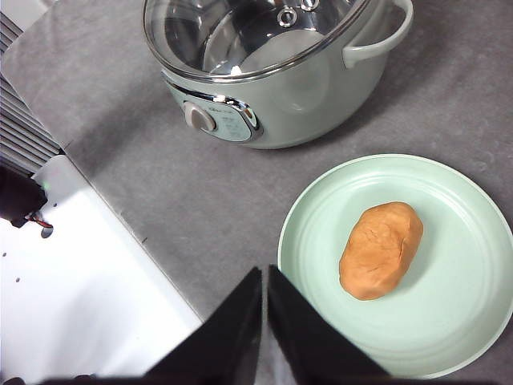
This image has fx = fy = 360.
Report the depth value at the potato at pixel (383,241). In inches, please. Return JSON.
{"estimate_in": 11.8}
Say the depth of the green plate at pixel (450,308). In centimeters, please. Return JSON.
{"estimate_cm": 30.8}
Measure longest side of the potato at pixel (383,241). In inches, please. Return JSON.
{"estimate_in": 3.6}
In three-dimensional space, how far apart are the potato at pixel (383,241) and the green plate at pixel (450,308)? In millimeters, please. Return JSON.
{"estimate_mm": 83}
